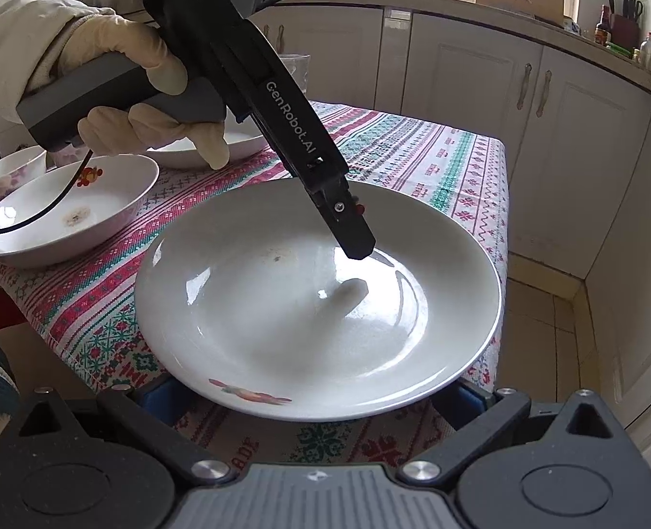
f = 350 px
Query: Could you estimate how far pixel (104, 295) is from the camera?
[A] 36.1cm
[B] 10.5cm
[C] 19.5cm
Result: C
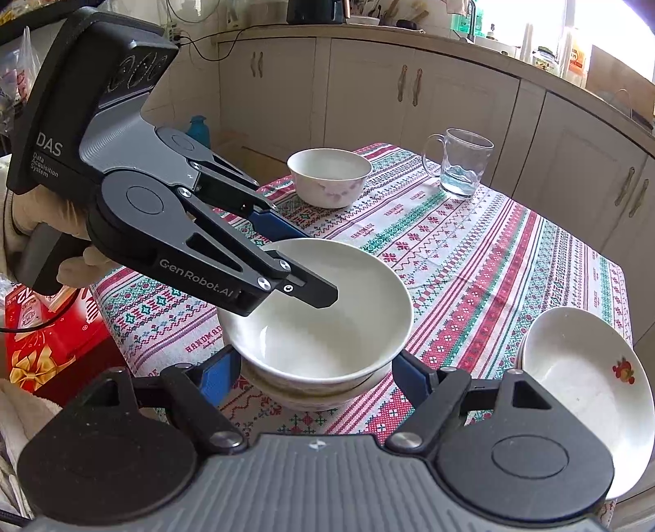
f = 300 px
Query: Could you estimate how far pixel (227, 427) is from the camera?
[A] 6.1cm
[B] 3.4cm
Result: A
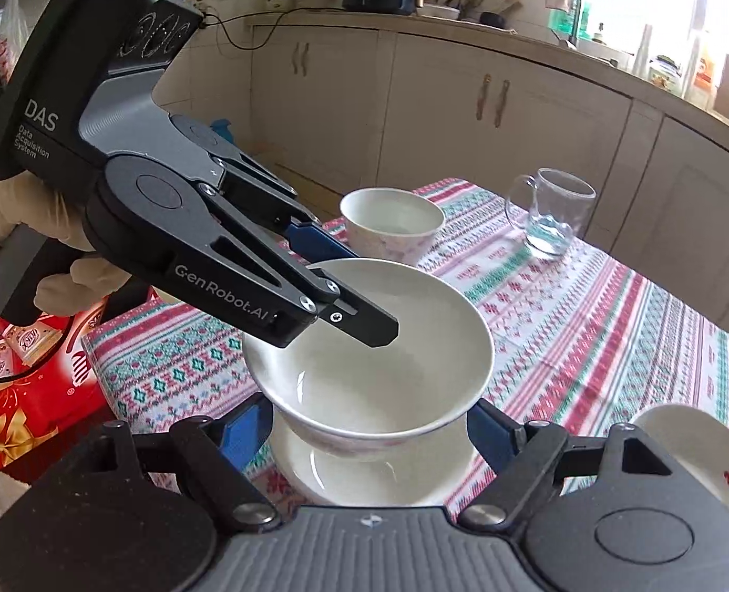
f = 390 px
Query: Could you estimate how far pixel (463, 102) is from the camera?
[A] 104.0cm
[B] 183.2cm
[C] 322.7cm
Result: A
